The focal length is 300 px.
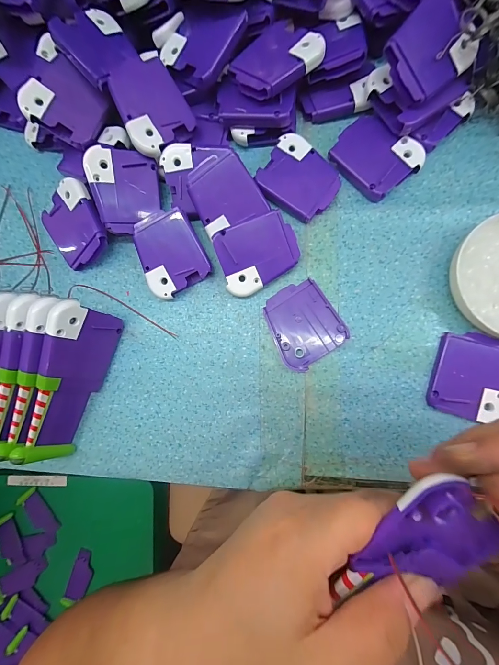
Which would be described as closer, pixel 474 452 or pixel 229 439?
pixel 474 452

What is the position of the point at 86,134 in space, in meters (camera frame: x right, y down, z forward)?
(-0.131, -0.159, 0.239)

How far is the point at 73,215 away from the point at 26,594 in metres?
0.680

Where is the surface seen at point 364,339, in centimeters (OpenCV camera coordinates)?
(8.9, 0.5, 22.9)

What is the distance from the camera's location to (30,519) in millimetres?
549

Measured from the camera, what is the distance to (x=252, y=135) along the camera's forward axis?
9.52 inches

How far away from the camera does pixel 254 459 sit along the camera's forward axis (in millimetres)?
228

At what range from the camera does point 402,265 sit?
0.232 metres

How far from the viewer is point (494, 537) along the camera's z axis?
0.423 ft

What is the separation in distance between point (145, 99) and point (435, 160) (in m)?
0.230

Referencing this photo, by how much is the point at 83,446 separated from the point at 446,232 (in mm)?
337

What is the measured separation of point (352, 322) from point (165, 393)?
15.9cm

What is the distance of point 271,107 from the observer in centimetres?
22.4

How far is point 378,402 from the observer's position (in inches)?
8.82

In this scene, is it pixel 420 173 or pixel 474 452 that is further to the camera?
pixel 420 173

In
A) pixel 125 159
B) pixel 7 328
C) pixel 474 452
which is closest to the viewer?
pixel 474 452

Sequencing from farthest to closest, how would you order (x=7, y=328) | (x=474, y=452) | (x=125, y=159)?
1. (x=125, y=159)
2. (x=7, y=328)
3. (x=474, y=452)

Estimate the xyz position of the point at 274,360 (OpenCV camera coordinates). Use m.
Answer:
(0.019, 0.022, 0.235)

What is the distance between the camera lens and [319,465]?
224 millimetres

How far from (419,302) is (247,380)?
14.6 centimetres

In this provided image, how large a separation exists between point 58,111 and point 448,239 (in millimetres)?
318

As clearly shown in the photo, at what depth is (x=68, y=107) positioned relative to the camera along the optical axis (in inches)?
9.14

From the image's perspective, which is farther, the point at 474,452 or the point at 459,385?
the point at 459,385
